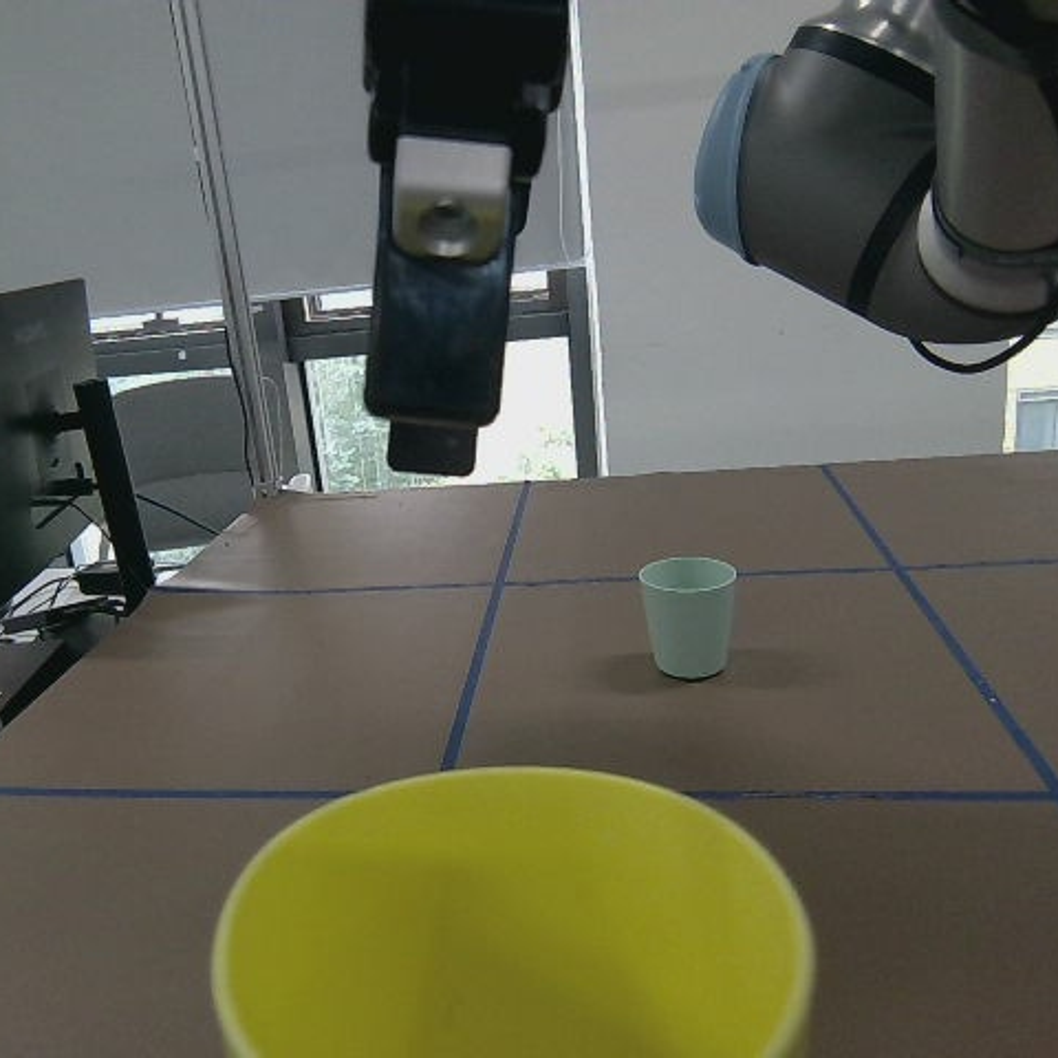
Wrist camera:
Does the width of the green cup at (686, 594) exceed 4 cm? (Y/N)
Y

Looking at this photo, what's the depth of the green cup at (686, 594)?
Roughly 81.5 cm from the viewpoint.

